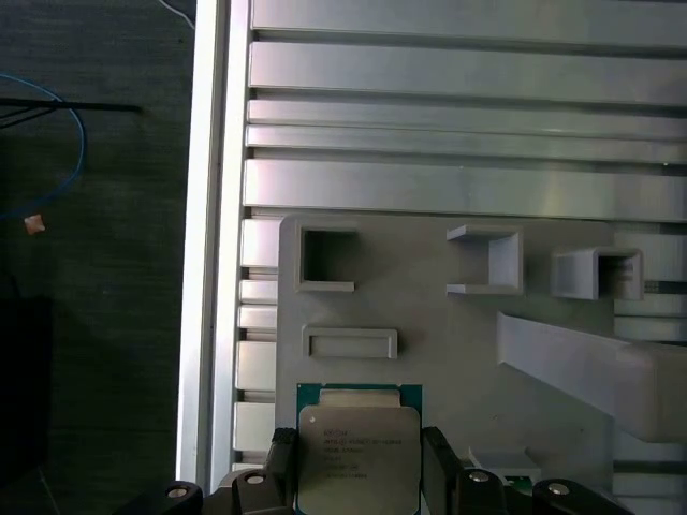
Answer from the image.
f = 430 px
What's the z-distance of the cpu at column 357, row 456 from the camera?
0.141 m
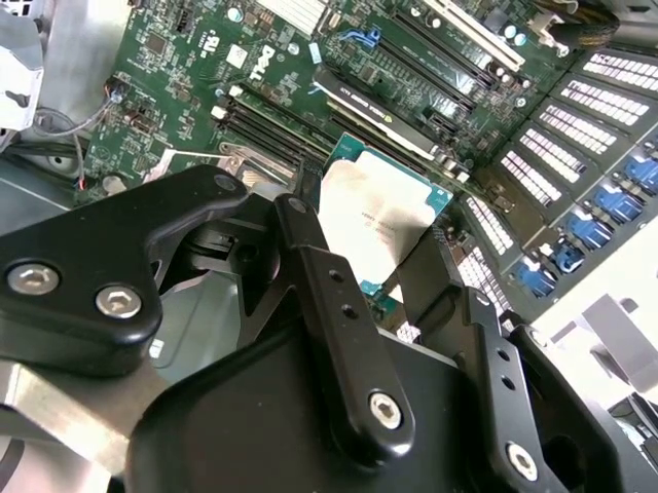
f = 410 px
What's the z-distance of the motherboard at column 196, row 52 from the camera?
0.291 m
